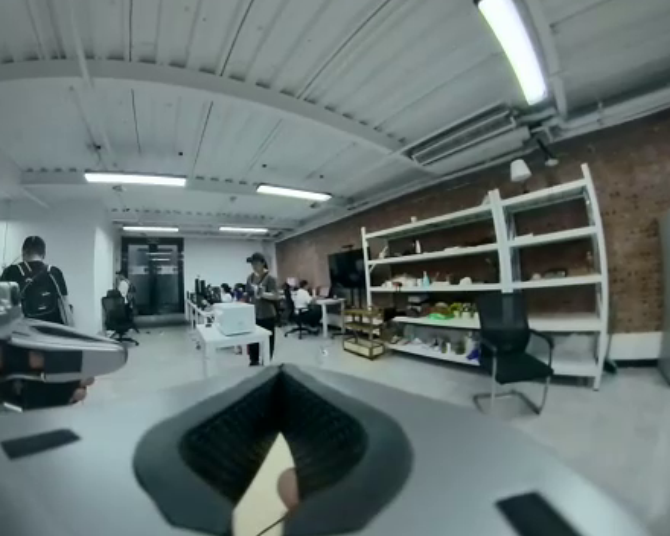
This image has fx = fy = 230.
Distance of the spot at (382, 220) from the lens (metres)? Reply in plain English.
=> The z-distance from the camera to the spot at (382, 220) is 4.119 metres.
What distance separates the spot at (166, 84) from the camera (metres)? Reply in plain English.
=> The camera is separated from the spot at (166, 84) by 1.044 metres.
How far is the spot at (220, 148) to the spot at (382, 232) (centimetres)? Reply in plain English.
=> The distance from the spot at (220, 148) to the spot at (382, 232) is 248.9 centimetres.
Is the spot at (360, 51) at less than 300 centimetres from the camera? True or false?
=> true
